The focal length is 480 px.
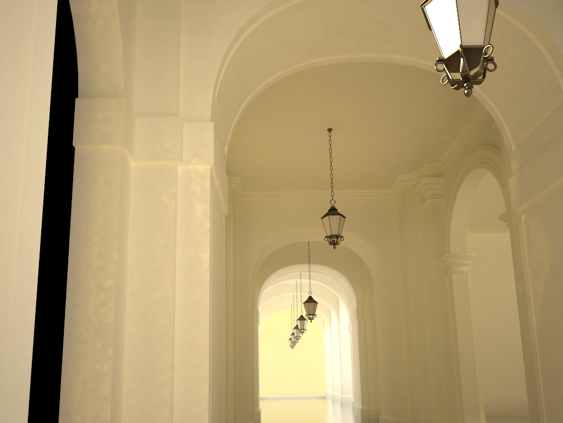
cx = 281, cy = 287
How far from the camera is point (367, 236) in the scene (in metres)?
13.2

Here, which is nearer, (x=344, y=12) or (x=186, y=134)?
(x=186, y=134)

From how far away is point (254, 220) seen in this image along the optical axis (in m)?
13.3

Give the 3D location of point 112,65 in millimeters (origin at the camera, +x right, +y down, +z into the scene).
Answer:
(-1469, -1942, 4197)

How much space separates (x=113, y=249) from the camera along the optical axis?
3946mm

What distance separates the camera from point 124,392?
404 cm

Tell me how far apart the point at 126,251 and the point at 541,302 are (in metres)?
4.49

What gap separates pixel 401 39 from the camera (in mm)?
5859

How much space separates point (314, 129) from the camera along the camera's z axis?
994 centimetres

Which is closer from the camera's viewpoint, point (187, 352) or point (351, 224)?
point (187, 352)

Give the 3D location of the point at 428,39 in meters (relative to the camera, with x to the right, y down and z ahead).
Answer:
(1.76, -2.98, 5.77)

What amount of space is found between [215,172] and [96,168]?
111 cm

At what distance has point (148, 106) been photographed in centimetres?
451

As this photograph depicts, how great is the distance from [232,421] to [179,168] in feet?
26.5

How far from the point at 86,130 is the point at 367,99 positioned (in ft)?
20.3

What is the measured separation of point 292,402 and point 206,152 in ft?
83.7

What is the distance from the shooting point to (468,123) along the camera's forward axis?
32.0 ft

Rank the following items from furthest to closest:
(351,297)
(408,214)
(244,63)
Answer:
(351,297) > (408,214) > (244,63)

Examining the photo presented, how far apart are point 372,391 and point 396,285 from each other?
5.33 meters

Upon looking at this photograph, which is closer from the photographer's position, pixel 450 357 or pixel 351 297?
pixel 450 357

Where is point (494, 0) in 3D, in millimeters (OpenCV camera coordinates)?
(1343, -1813, 3034)

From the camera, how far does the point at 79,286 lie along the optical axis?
389 cm

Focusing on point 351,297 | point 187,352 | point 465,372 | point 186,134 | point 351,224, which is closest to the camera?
point 187,352
